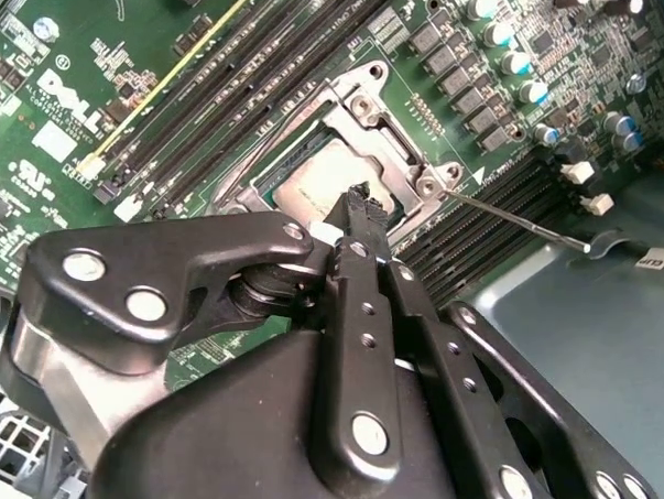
Input: Which is the far one, the cpu @ 309,180 or the surface at 617,469?
Output: the cpu @ 309,180
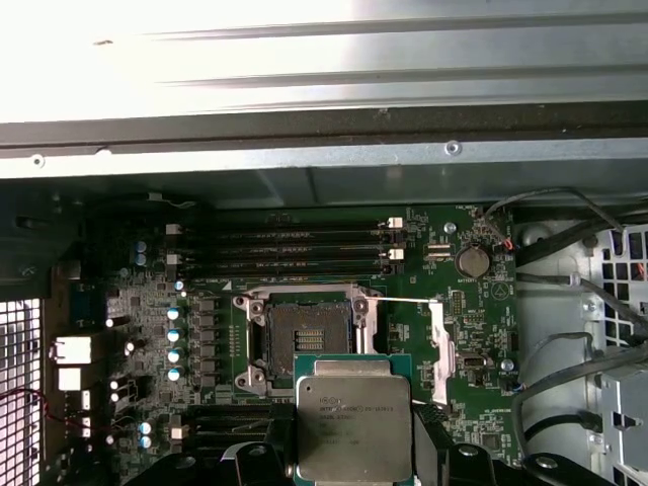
Input: Which is the far one, the thin metal lever @ 406,300 or the cpu @ 354,425?
Output: the thin metal lever
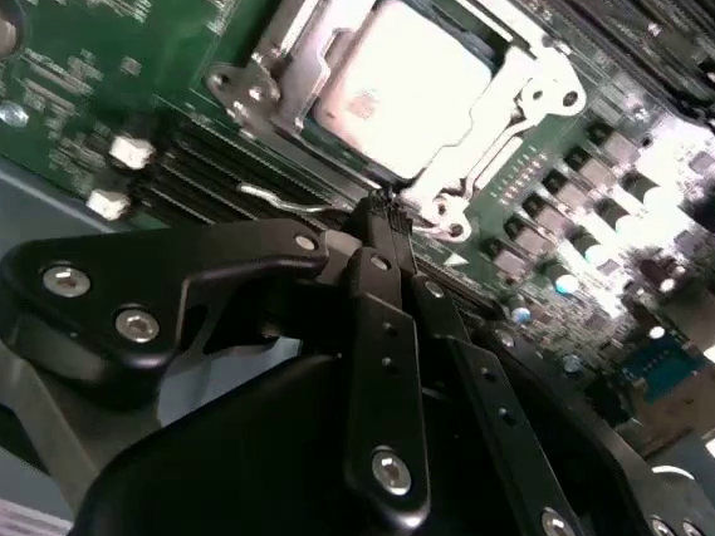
Input: Which is the far one, the surface at 243,462 or the surface at 371,67?
Output: the surface at 371,67
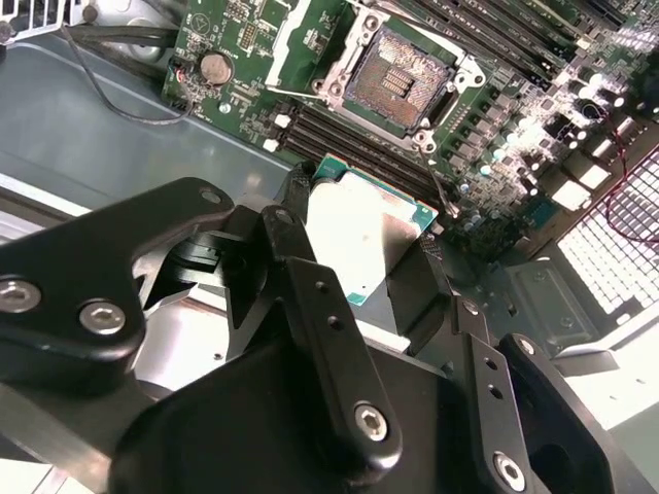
Input: Which is the far one, the surface at 565,197 or the surface at 326,239?
Output: the surface at 565,197
